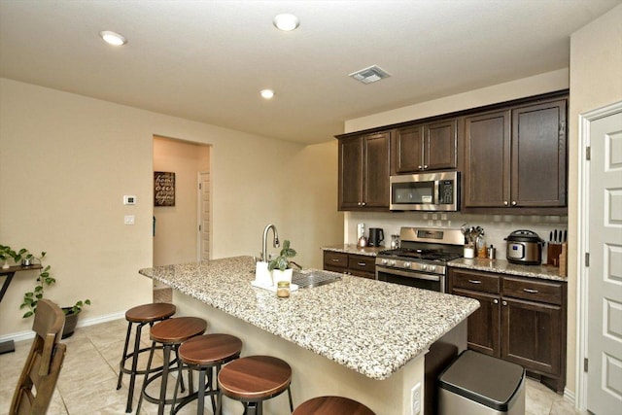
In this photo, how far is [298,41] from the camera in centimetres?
238

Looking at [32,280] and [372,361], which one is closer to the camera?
[372,361]

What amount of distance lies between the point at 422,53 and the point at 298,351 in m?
2.43

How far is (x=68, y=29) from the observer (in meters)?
2.26

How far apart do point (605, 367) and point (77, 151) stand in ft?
17.2

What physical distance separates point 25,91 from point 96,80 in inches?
33.8

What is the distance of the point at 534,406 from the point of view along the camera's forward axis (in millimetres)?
2260

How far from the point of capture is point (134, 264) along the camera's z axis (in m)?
4.13

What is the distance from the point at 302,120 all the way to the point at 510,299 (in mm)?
3331

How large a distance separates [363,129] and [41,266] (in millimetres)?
4010

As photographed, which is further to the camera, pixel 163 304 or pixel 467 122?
pixel 467 122

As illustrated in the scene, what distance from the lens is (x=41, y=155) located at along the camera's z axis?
3.43 m

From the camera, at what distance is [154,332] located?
6.32ft

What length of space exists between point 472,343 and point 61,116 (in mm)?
4924

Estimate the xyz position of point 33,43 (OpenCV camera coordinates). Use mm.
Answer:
(-2185, -1294, 2465)

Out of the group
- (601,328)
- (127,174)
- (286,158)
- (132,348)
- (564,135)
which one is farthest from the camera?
(286,158)

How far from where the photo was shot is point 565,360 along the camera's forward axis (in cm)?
238

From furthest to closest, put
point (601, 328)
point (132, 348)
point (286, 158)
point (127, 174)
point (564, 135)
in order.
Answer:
point (286, 158), point (127, 174), point (132, 348), point (564, 135), point (601, 328)

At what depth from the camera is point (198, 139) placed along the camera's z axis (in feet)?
15.6

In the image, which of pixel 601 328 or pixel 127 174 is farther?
pixel 127 174

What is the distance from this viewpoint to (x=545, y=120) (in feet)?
8.87

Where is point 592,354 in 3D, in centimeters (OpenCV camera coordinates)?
(192, 100, 214)

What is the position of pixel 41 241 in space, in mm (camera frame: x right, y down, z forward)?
(-2959, 373, 3434)
